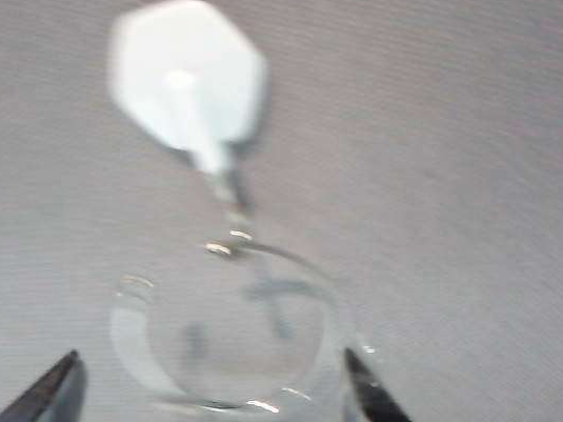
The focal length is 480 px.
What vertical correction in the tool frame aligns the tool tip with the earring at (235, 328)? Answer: down 2 centimeters
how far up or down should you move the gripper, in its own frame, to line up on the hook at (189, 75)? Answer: up 5 centimeters
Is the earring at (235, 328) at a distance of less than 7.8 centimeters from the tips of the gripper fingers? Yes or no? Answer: yes
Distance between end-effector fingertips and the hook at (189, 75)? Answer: 6 centimeters
